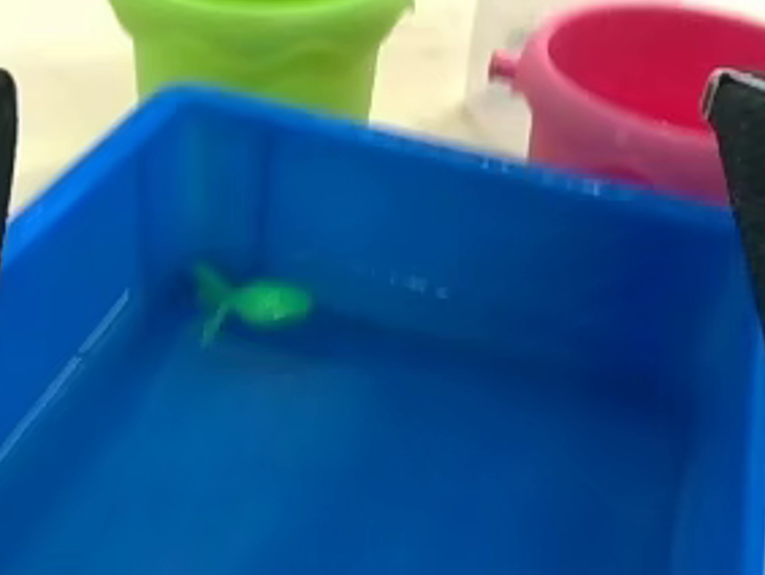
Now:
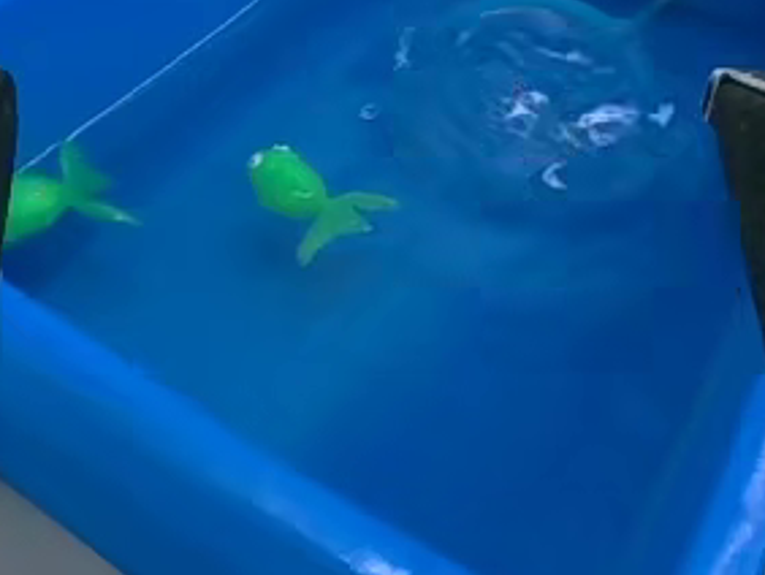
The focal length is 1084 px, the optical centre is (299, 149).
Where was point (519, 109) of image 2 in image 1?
hidden
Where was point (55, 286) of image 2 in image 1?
out of view
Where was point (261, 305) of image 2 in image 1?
out of view
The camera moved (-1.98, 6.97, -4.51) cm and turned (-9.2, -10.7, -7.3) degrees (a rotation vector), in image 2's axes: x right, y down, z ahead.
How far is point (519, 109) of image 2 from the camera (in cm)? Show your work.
Same point in image 1: hidden, so can't triangulate
Depth by eye ≈ 33.3 cm
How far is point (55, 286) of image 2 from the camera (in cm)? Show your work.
Same point in image 1: out of view, so can't triangulate
Depth by eye ≈ 27.1 cm
